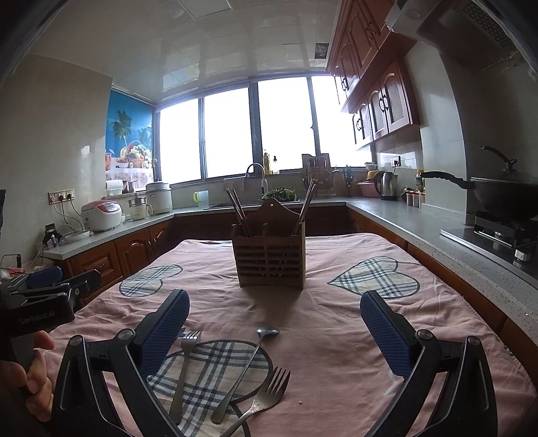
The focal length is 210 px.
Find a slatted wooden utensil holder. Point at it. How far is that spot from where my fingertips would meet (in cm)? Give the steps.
Where the fingertips would meet: at (275, 287), depth: about 12.9 cm
Slatted wooden utensil holder: at (271, 258), depth: about 41.6 cm
Forward = object depth - fingertip depth = 41.6 - 12.9 = 28.7 cm
Right of the fingertips: about -0.4 cm
Down from the fingertips: about 2.0 cm
Straight-line distance = sqrt(forward^2 + right^2 + down^2) = sqrt(28.7^2 + (-0.4)^2 + 2.0^2) = 28.8 cm
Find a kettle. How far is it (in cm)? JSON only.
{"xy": [387, 181], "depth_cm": 140.2}
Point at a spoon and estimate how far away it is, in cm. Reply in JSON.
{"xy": [273, 331], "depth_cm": 28.5}
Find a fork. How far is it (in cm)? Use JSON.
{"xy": [269, 393], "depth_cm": 17.7}
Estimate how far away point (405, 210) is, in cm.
92.1
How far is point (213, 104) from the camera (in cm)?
213.2
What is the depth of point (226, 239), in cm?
165.2
